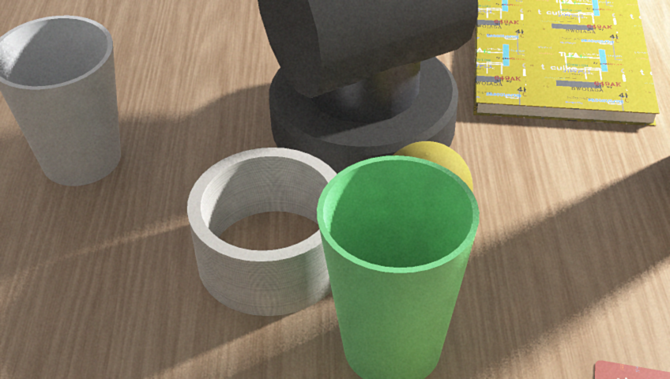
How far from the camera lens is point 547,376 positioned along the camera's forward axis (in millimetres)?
503

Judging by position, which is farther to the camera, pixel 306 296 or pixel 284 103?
pixel 284 103

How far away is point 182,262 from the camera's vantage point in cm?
56.6

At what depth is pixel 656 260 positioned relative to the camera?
1.836 feet

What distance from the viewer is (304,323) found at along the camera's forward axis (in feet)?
1.75

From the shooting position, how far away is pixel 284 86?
2.066ft

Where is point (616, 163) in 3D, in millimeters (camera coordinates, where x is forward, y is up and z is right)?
(621, 18, 188)

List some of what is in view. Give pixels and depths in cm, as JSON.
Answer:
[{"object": "cup", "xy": [68, 110], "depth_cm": 56.1}]

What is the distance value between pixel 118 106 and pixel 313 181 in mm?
189

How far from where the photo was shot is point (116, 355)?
0.52 m

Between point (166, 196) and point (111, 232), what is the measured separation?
4.4 centimetres

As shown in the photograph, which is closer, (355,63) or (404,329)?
(404,329)

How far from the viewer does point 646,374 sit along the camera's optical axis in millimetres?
502

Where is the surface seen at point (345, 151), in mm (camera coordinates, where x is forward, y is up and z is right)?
(586, 24, 7)

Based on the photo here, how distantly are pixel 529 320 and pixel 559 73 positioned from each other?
21.8cm

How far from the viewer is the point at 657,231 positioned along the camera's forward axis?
1.891 feet

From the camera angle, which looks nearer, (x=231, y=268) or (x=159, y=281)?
(x=231, y=268)

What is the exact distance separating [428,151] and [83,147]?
0.717 feet
